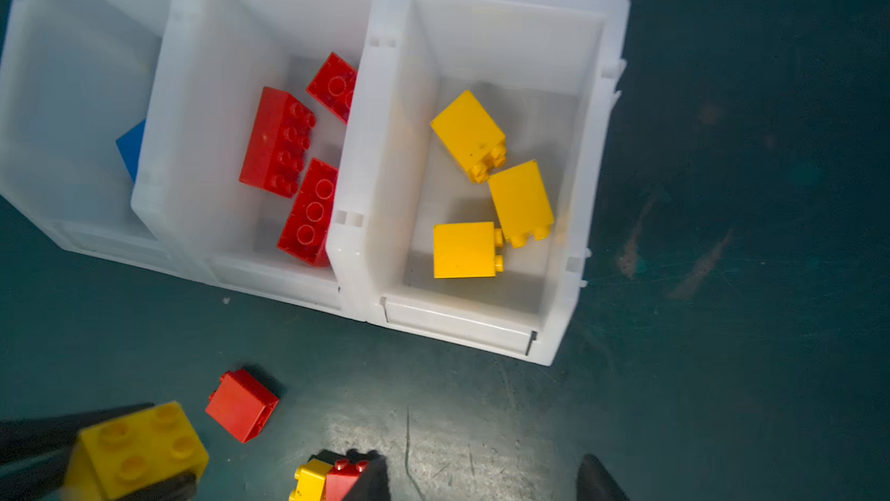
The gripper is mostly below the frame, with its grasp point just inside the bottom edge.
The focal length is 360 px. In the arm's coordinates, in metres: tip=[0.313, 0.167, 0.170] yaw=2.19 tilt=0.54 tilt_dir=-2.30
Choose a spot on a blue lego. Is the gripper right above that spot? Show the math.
Blue lego: at (130, 147)
Going straight down, the gripper lands at: (498, 370)
Offset right in the picture ≈ -0.261 m
Offset up in the picture ≈ 0.148 m
Picture right, in the arm's axes = (cos(yaw), sin(yaw)) = (cos(2.19), sin(2.19)) = (-0.580, 0.814)
Picture up, in the arm's axes = (-sin(yaw), cos(yaw)) = (-0.814, -0.580)
Move = offset right * picture right + offset up * picture up = -0.261 * (-0.580, 0.814) + 0.148 * (-0.814, -0.580) = (0.031, -0.298) m
New position = tip + move = (0.313, 0.167) + (0.031, -0.298) = (0.344, -0.131) m
Length of the move = sqrt(0.031^2 + (-0.298)^2) = 0.300 m
Lined up (within 0.02 m)? 0.300 >= 0.02, so no
